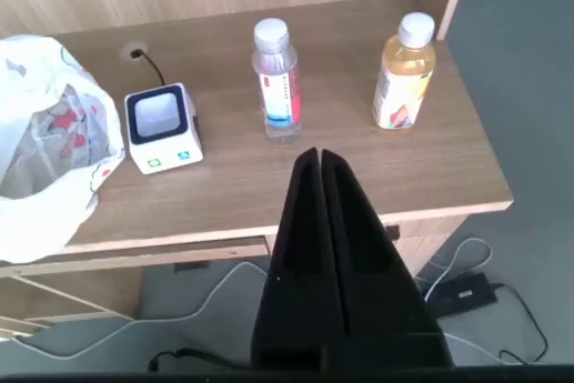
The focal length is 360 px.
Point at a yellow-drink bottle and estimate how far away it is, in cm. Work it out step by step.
Location: (402, 74)
Edge pixels: (381, 66), (431, 75)
Size in the image = √((431 − 381)² + (75 − 66)²) = 51 px
Actual size ≈ 6.5 cm
Distance from the camera = focal length × actual size ÷ size in the image = 360 × 6.5 ÷ 51 = 45.9 cm
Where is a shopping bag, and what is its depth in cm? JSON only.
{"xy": [17, 139], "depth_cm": 58.5}
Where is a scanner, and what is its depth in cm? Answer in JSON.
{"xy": [163, 128], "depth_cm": 51.7}
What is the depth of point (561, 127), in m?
1.484
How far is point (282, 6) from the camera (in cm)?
72.8
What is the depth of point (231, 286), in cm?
115.8
